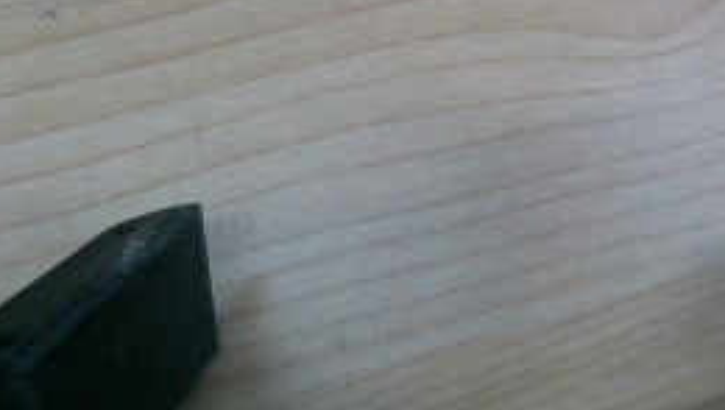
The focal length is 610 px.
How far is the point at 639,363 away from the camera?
90 mm

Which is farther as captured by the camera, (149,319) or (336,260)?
(336,260)

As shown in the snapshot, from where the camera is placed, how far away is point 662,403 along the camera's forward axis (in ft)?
0.29

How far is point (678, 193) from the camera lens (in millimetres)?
102

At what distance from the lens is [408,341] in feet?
0.32

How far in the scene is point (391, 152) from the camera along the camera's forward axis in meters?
0.11

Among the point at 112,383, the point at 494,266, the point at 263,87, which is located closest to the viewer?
the point at 112,383

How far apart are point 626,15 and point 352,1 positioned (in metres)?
0.06

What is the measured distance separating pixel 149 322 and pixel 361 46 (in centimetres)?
7.1

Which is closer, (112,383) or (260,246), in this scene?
(112,383)

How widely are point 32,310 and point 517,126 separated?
0.267 ft

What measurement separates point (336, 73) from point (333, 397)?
2.43 inches

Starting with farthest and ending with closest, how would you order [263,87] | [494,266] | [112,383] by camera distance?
1. [263,87]
2. [494,266]
3. [112,383]

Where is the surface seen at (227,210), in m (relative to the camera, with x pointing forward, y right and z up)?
(0.111, -0.023, -0.001)

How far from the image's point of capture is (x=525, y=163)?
10.8 centimetres

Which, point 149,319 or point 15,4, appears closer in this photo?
point 149,319

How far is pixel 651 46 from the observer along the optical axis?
0.381ft

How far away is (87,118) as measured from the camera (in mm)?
123

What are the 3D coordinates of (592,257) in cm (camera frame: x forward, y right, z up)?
(9.9, 3.9, -0.9)

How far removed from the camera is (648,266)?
9.7 centimetres

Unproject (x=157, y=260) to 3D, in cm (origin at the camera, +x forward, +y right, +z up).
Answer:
(7.8, -2.5, -0.7)

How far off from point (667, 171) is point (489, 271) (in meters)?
0.04

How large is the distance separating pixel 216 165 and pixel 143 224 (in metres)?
0.03
